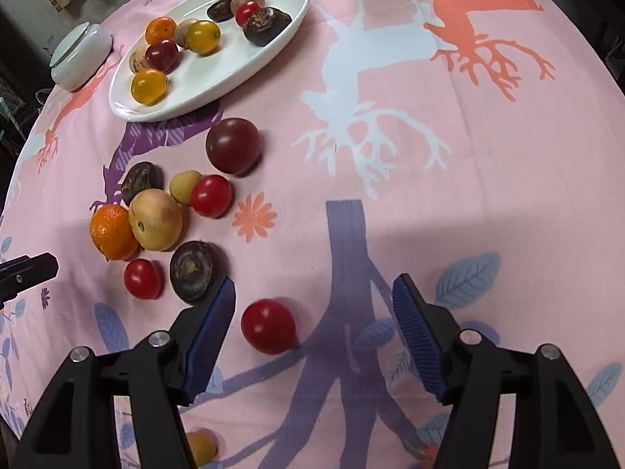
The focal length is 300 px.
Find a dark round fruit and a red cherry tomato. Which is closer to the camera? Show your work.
Dark round fruit: at (232, 143), depth ≈ 19.2 cm
Red cherry tomato: at (267, 323), depth ≈ 14.8 cm
Comparison: 14.8 < 19.2
Closer to the camera: red cherry tomato
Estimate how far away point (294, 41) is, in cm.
26.1
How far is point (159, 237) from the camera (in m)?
0.188
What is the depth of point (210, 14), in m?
0.299
